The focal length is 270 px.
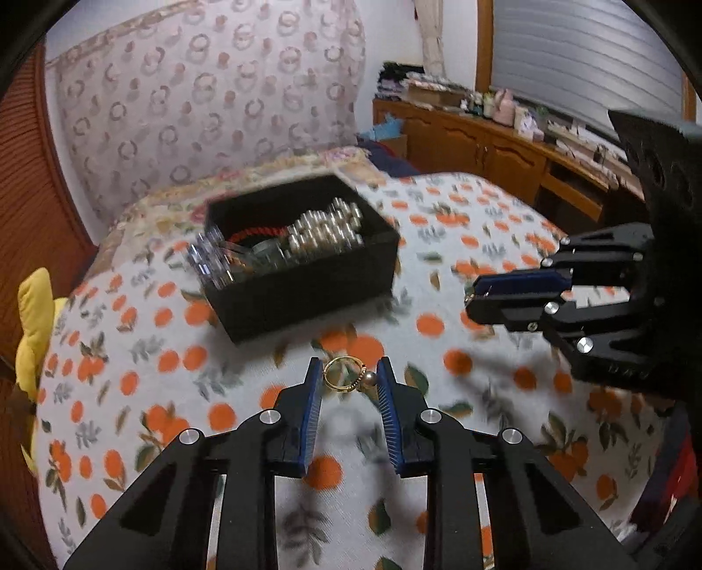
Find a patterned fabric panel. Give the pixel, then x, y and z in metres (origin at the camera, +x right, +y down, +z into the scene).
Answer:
[197,110], at (-1.048, -1.289, 1.287)

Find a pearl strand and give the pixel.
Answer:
[327, 229]

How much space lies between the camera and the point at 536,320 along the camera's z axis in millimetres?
107

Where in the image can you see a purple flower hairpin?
[205,259]

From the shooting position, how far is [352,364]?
171 mm

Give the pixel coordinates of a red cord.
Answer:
(251, 232)

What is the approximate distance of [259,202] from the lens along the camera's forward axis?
23.6 centimetres

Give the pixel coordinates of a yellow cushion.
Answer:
(33, 325)

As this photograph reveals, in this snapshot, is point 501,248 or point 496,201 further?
point 496,201

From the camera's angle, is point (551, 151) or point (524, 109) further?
point (524, 109)

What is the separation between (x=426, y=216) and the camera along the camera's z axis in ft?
0.979

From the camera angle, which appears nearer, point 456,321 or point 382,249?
point 382,249

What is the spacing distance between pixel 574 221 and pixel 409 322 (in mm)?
1506

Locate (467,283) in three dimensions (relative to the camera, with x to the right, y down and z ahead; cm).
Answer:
(10.2, -1.3, 22.2)

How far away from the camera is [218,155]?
5.264 ft

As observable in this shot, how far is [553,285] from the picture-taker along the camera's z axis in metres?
0.118

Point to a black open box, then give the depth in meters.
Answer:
(307,288), 0.170 meters

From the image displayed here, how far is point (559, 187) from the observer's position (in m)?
0.898

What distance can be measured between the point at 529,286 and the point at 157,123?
6.990 feet

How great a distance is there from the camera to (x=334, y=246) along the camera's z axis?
212mm

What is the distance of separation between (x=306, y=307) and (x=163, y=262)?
0.197m

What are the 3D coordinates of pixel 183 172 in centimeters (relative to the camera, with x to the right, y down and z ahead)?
(-122.1, -91.5, 153.4)

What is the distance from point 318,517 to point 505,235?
326 mm
